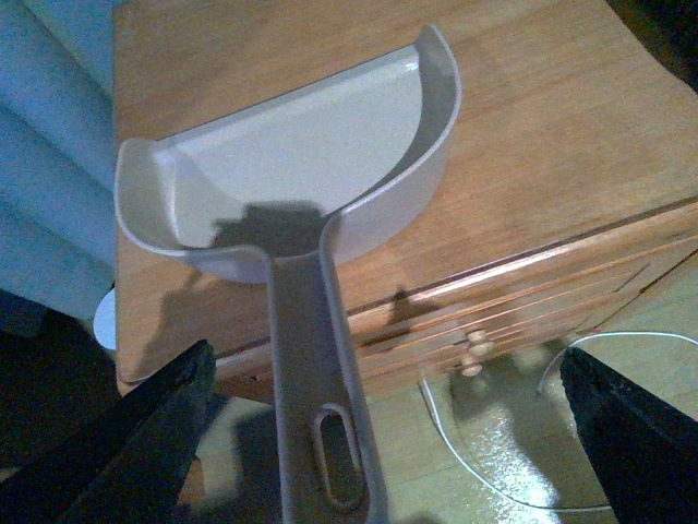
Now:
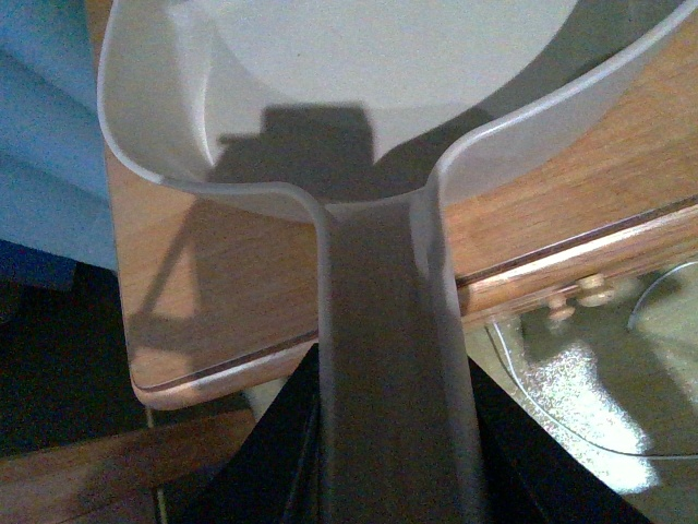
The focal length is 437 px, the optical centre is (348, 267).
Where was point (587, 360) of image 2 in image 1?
[505, 420]
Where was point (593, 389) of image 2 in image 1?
[511, 447]
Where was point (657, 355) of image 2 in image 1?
[562, 416]
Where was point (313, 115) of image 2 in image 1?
[267, 204]
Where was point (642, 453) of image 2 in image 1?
[552, 506]
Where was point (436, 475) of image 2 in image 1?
moved
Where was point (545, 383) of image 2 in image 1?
[470, 440]
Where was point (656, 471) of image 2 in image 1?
[561, 522]
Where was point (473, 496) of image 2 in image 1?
on the gripper
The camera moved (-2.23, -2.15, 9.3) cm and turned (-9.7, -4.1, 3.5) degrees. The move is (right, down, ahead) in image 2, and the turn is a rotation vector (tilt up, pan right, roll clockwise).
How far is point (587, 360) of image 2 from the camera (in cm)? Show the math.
In image 1: (505, 420)
Lens distortion: small
With the camera's turn undone = (505, 420) rotated by (9.7, 4.1, -3.5) degrees = (541, 334)
Shift in x = 541 - 587 = -46 px
Pixels from centre = 541 - 348 = 193 px
Depth = (focal length * move right - pixels from centre * move ahead) / shift = (437 * (-2.23) - 193 * 9.3) / (-46) = (-974.51 - 1794.9) / (-46) = -2769.41 / (-46) = 60.2 cm
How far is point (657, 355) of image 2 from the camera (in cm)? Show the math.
In image 1: (562, 416)
Lens distortion: small
With the camera's turn undone = (562, 416) rotated by (9.7, 4.1, -3.5) degrees = (599, 327)
Shift in x = 599 - 657 = -58 px
Pixels from centre = 599 - 348 = 251 px
Depth = (focal length * move right - pixels from centre * move ahead) / shift = (437 * (-2.23) - 251 * 9.3) / (-58) = (-974.51 - 2334.3) / (-58) = -3308.81 / (-58) = 57.0 cm
